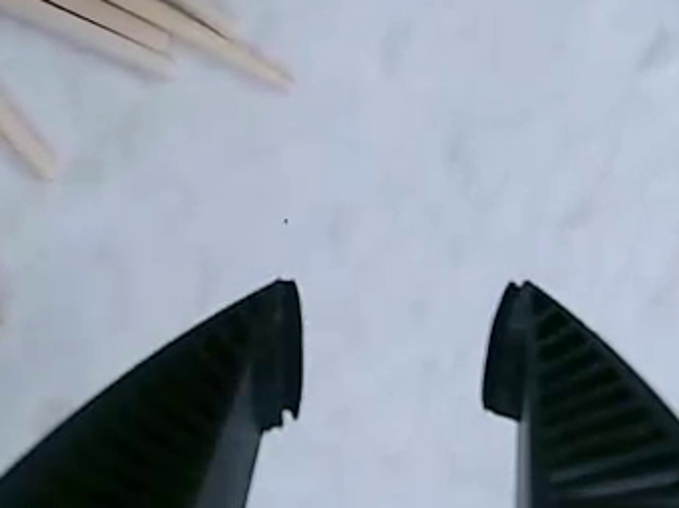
In this image, is the surface at (511,318) over 0.2 meters away from the camera? Return a boolean.
false
At what distance from the camera does the surface at (549,157) appear? Report lengths in metres. A rough figure will do.
around 0.23 meters
what depth is the surface at (322,149) at
Report lengths in metres. A rough figure will do.
around 0.23 meters
How far away from the viewer does the surface at (673,169) sit? Report lengths in metres. A rough figure will do.
around 0.24 meters
